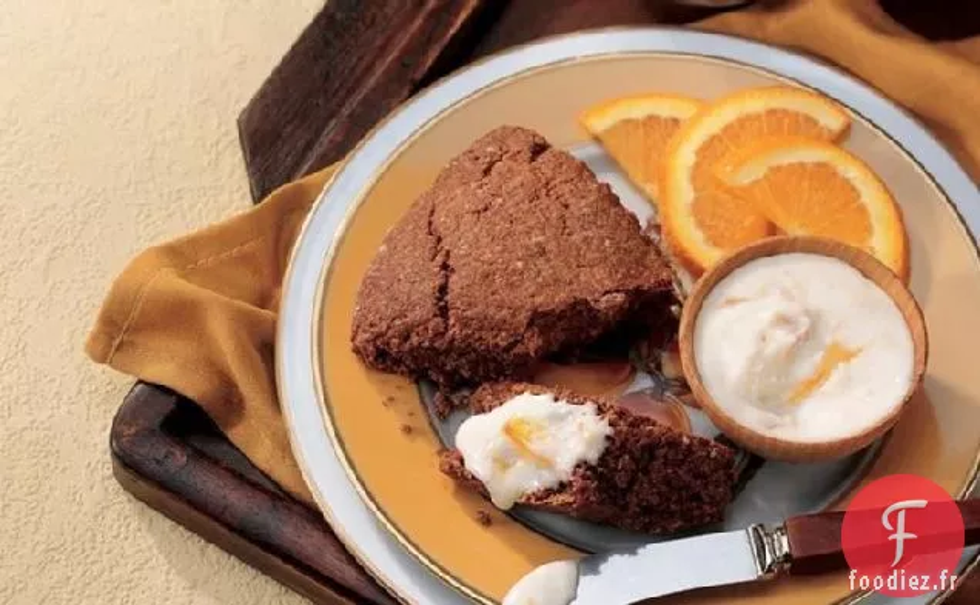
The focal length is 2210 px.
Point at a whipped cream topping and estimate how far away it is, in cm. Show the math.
Pixel: (803, 348)
Edges: (695, 324), (911, 374)
Size in the image = √((911 − 695)² + (374 − 324)²) = 222 px
Actual size ≈ 7.4 cm
Depth = focal length × actual size ÷ size in the image = 2210 × 7.4 ÷ 222 = 73.7 cm
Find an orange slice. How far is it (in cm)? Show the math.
Pixel: (700, 159)
Edges: (667, 247), (795, 88)
Size in the image = √((795 − 667)² + (247 − 88)²) = 204 px
Actual size ≈ 7.5 cm
Depth = focal length × actual size ÷ size in the image = 2210 × 7.5 ÷ 204 = 81.2 cm
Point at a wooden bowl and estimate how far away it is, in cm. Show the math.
Pixel: (825, 250)
Edges: (714, 422), (889, 271)
Size in the image = √((889 − 714)² + (422 − 271)²) = 231 px
Actual size ≈ 7.9 cm
Depth = focal length × actual size ÷ size in the image = 2210 × 7.9 ÷ 231 = 75.6 cm
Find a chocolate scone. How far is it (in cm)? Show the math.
Pixel: (506, 268)
Edges: (355, 324), (635, 219)
Size in the image = √((635 − 355)² + (324 − 219)²) = 299 px
Actual size ≈ 10.7 cm
Depth = focal length × actual size ÷ size in the image = 2210 × 10.7 ÷ 299 = 79.1 cm
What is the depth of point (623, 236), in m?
0.79
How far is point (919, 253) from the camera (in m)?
0.81
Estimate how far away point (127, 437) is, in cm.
80.2
